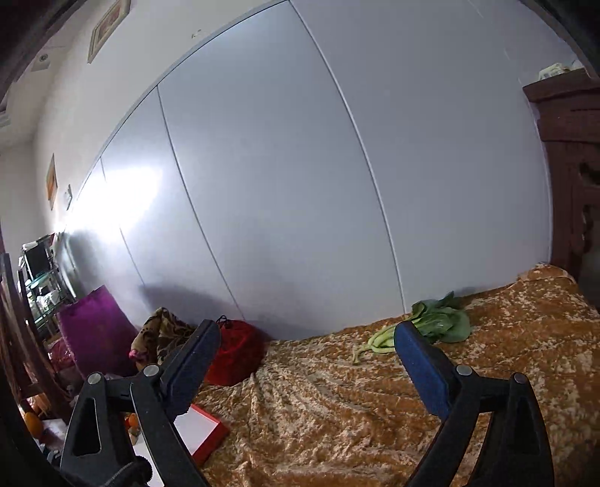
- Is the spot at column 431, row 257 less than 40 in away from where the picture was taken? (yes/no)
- Yes
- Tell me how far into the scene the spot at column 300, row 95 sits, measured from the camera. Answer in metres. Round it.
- Looks like 0.34 m.
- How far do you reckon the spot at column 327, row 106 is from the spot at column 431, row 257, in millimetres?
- Straight line: 337 mm.
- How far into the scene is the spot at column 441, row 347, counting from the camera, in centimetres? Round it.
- About 33 cm from the camera.
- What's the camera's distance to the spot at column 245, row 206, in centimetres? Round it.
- 46 cm from the camera.
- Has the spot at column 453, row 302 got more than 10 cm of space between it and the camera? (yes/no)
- Yes
